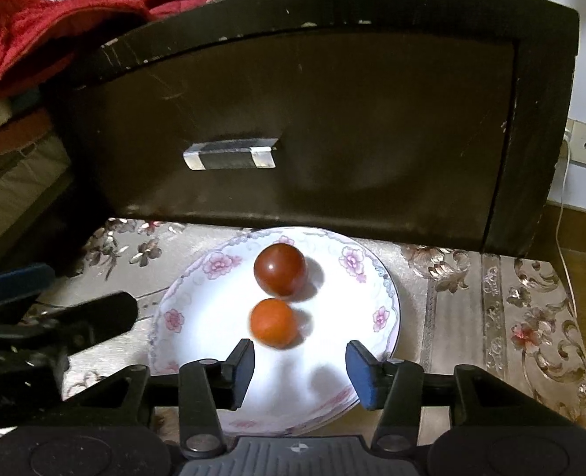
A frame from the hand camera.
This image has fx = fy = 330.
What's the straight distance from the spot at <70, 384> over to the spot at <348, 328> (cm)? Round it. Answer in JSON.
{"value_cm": 26}
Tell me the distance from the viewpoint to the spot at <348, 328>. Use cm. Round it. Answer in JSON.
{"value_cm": 22}
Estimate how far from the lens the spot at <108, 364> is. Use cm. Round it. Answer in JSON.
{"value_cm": 24}
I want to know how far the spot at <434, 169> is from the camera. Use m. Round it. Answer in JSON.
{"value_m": 0.24}
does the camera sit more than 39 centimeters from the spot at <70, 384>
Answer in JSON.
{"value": false}
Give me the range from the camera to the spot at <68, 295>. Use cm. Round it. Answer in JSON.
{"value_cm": 32}
